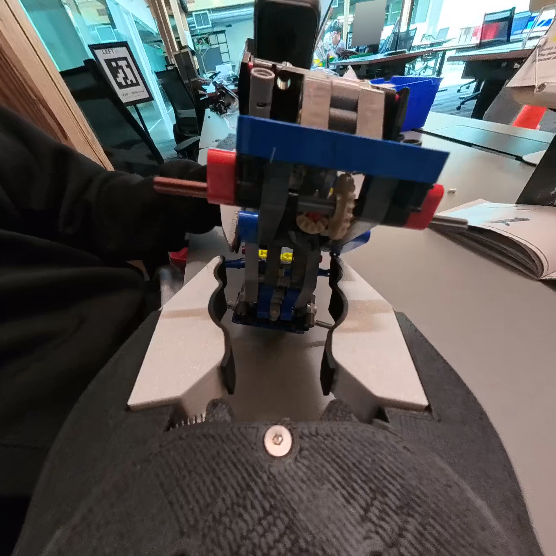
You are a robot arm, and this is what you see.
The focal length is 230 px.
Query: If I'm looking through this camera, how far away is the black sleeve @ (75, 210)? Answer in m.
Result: 0.322
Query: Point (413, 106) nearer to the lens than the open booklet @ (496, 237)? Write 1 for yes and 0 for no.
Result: 0
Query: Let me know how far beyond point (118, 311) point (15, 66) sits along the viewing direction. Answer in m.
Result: 0.294
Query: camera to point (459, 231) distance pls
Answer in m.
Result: 0.273
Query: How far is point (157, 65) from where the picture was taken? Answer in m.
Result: 4.365
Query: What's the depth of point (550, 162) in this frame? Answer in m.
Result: 0.254
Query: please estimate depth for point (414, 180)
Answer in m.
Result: 0.075
